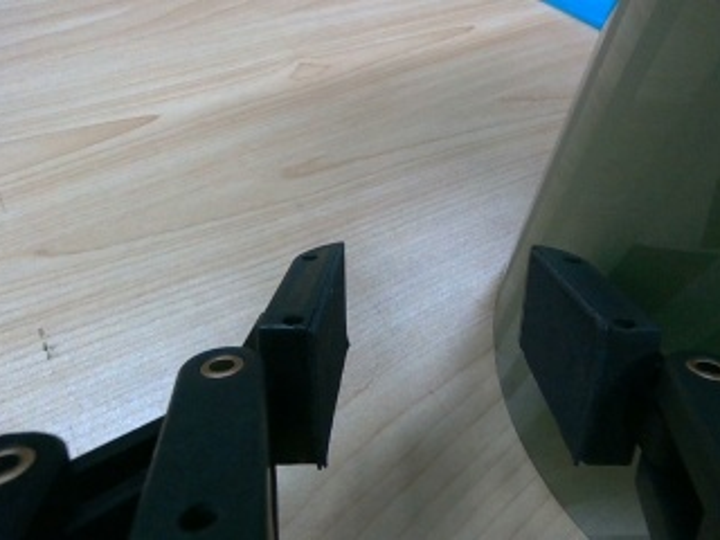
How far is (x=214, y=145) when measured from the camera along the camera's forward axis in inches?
8.15

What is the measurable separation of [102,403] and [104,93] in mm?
140

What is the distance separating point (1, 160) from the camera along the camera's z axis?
195mm

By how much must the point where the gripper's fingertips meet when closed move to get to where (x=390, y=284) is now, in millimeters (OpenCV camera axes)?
(-6, -2, 64)

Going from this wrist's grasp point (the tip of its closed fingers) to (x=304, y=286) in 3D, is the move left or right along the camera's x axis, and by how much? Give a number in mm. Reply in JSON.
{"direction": "left", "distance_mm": 27}

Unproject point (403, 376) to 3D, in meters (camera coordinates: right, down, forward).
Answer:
(0.015, 0.035, 0.159)

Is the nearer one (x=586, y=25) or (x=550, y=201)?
(x=550, y=201)

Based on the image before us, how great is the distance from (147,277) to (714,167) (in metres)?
0.163

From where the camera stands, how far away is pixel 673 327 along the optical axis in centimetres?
8.0

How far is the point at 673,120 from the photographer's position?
69 mm

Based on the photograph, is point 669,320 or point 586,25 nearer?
point 669,320

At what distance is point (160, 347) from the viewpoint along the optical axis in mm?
159

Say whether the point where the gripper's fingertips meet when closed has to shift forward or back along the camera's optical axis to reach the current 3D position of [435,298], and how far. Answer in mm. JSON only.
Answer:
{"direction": "forward", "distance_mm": 62}

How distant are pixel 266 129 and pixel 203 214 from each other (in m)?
0.051

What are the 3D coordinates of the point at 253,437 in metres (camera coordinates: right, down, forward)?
(-0.012, 0.020, 0.058)

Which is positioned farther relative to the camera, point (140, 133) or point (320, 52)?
point (320, 52)

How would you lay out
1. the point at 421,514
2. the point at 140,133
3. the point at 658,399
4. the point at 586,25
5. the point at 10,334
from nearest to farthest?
the point at 658,399 < the point at 421,514 < the point at 10,334 < the point at 140,133 < the point at 586,25

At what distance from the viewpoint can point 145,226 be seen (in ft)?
0.601

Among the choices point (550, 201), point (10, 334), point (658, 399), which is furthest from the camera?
point (10, 334)

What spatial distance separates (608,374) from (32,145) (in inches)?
8.66

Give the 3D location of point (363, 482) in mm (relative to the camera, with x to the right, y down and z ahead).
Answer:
(1, 62, 141)

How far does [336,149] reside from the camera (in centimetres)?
21.1

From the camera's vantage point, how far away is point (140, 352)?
158 millimetres

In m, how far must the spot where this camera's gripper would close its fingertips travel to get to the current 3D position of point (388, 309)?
0.060

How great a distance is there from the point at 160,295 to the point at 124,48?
0.138 m

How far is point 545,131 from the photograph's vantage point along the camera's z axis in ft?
0.747

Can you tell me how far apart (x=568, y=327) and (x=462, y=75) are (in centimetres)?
19.8
